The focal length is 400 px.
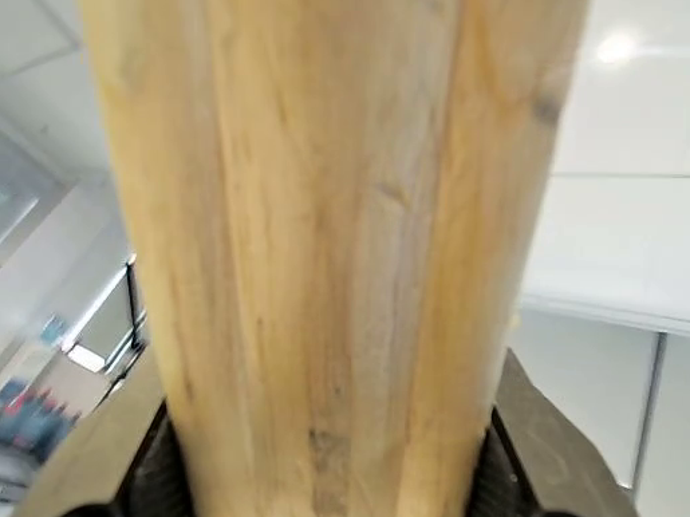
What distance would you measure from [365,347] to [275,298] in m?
0.01

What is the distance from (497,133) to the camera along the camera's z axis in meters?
0.04

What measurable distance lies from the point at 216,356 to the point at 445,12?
47 millimetres

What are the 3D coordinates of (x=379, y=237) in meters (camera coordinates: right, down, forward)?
(0.004, -0.002, 0.046)

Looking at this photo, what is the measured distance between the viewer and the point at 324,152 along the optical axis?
1.65 inches

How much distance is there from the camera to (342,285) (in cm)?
4.9

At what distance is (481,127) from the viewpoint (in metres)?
0.04

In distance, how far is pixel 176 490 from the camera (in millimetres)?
61

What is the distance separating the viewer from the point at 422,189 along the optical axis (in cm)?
4.4

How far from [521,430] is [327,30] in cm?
5.9

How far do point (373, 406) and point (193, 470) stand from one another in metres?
0.03

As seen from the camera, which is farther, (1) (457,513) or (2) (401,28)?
(1) (457,513)

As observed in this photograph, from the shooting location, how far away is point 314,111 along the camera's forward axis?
0.04 m

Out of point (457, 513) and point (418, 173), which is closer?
point (418, 173)

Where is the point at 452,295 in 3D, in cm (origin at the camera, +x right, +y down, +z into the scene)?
(1.3, 0.5, 5.1)

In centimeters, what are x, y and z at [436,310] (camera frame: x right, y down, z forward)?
(1.2, 0.7, 5.1)

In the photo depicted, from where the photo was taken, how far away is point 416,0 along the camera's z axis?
0.126ft

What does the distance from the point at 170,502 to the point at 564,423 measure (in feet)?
0.20

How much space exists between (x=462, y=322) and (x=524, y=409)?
2.3 centimetres

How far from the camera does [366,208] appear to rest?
0.04 m

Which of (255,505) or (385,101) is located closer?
(385,101)
